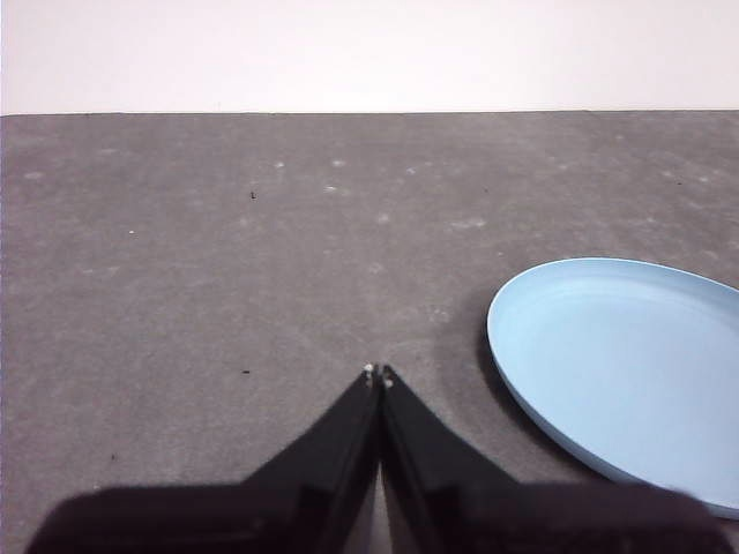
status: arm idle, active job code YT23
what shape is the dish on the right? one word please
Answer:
round
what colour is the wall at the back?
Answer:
white, maybe slightly pinkish
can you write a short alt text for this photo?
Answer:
a robot gripper reaches over a mostly bare, speckled surface with an empty plate at the right.
Is it the spot at pixel (47, 172) or the plate at (624, 364) that's closer to the camera?
Answer:
plate at (624, 364)
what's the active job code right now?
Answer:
the active job code is YT23.
